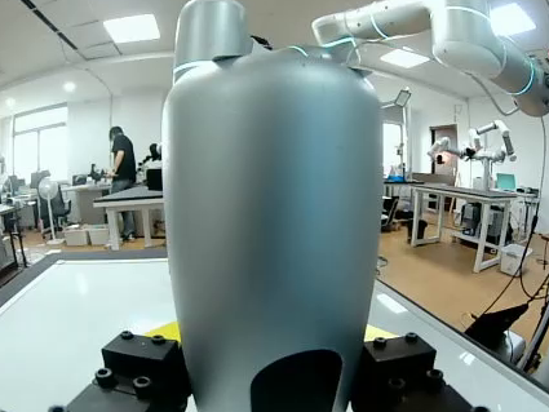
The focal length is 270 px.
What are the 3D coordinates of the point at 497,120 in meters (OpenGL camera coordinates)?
(2.543, 1.017, -2.230)

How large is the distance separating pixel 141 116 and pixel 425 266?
4974mm

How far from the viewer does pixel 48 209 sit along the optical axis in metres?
3.072

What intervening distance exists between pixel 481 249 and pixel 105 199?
10.243ft

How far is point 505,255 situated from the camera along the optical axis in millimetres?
1988

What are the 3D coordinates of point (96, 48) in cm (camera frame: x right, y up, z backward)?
(-227.2, 207.2, -252.5)

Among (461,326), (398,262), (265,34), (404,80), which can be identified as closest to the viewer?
(461,326)

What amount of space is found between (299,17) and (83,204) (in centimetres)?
372.7

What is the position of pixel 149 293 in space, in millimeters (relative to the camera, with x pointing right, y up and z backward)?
(-178, -123, -344)

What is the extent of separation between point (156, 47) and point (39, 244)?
3.262 meters

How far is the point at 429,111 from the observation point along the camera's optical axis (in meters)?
4.970

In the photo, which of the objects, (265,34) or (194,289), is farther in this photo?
(265,34)

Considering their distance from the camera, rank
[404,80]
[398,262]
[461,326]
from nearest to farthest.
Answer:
[461,326]
[398,262]
[404,80]

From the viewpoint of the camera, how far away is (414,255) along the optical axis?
2.718 metres

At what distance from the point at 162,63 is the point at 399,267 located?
13.386ft

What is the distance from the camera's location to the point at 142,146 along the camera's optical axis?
177.56 inches

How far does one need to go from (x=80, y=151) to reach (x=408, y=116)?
625.6 cm

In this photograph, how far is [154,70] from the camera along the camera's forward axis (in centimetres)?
360.8

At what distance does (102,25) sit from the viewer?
80.54 inches

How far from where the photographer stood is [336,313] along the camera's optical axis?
2.43 inches

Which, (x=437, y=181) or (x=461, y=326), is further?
(x=437, y=181)

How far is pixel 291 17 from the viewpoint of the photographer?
2.512 m

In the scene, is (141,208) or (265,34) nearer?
(141,208)
